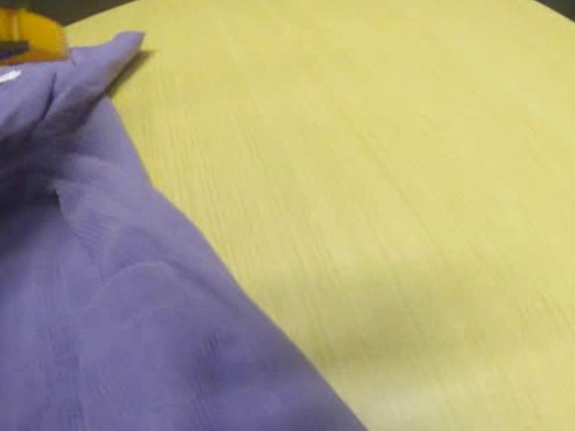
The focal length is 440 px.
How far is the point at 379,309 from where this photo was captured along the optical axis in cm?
18.3

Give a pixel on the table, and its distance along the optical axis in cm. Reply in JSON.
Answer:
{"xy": [485, 217], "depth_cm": 21.1}

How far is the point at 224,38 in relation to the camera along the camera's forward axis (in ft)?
1.285

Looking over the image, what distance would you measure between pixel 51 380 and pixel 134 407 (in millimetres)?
54

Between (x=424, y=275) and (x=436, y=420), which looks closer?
(x=436, y=420)

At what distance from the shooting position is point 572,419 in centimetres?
13.5

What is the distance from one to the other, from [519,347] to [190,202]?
0.191 metres

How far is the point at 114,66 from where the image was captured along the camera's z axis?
0.332 metres

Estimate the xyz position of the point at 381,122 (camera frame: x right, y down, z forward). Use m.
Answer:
(0.060, -0.071, 0.271)

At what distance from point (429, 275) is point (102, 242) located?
0.164 metres

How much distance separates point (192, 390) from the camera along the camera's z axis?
15.1cm

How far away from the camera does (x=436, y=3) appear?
0.420m

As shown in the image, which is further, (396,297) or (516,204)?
(516,204)

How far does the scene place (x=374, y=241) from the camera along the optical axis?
20.8cm

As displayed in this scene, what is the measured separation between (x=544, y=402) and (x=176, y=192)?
0.230 m

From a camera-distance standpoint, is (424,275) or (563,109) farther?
(563,109)

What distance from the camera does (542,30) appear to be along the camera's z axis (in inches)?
14.68

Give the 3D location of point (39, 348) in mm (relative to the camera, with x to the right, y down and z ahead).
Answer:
(-126, 70, 181)
